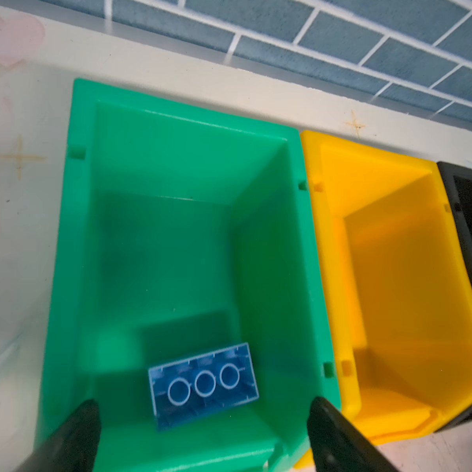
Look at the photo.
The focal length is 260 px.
Question: The green container @ (187, 266) is fixed in place; which horizontal direction should the yellow bin @ (415, 359) be shifted to reach it?
1) right 2) left
Answer: 2) left

Question: In the camera image, is the blue lego @ (205, 384) up or down from the green container @ (187, 266)?
1) up 2) down
Answer: 2) down

Question: The yellow bin @ (415, 359) stays put; if you carried the blue lego @ (205, 384) there, would you move it right or left across the image?
1) right 2) left
Answer: 1) right

Question: The yellow bin @ (415, 359) doesn't move. Which direction in the frame, up or down, does the green container @ (187, 266) have to travel to reach it?
1) up 2) down
Answer: 2) down

